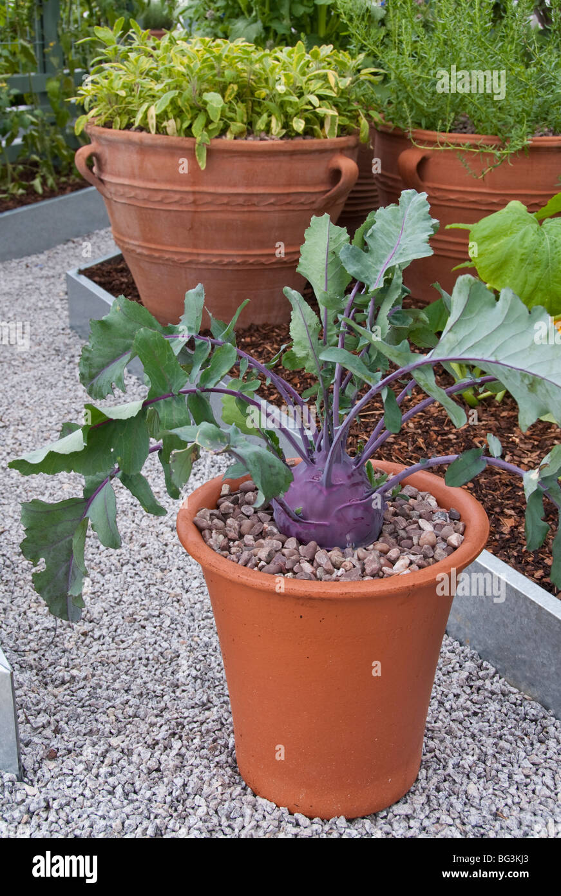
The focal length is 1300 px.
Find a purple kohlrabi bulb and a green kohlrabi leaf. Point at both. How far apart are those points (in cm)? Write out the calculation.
Purple kohlrabi bulb: at (331, 505), depth ≈ 108.9 cm
Green kohlrabi leaf: at (57, 552), depth ≈ 107.5 cm
Gap across the image ≈ 23.0 cm
Depth gap = 108.9 − 107.5 = 1.4 cm
Distance = √(gap across the image² + depth gap²) = √(23.0² + 1.4²) = 23.0 cm
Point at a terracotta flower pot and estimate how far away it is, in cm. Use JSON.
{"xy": [330, 668], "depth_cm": 104.8}
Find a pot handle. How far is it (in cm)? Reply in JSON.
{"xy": [344, 181], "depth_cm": 183.2}
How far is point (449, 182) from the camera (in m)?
1.83
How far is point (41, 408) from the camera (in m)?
1.94
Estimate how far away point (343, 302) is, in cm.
106.8
